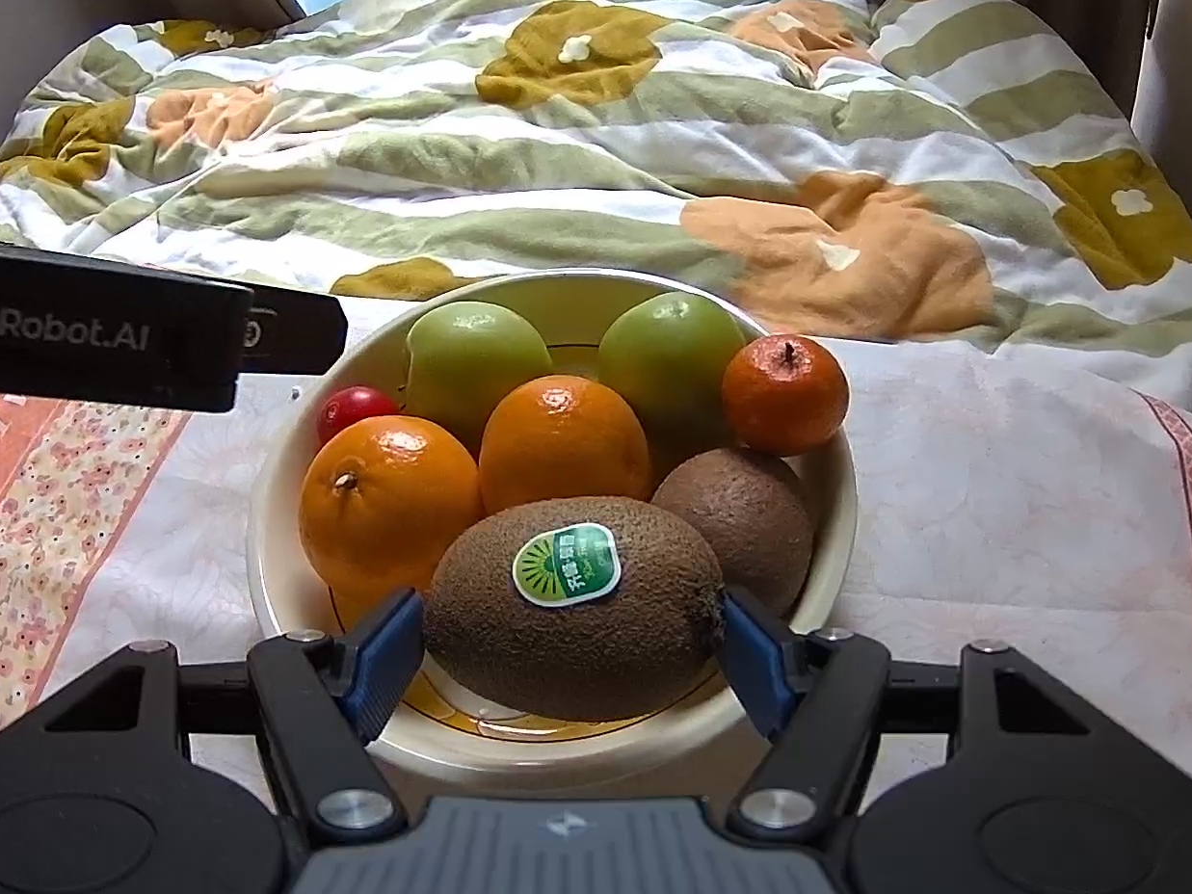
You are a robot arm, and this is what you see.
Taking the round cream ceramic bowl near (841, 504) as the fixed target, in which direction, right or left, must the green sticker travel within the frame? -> right
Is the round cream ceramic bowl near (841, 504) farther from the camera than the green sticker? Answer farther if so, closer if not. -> farther
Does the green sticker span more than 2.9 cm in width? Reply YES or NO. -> NO
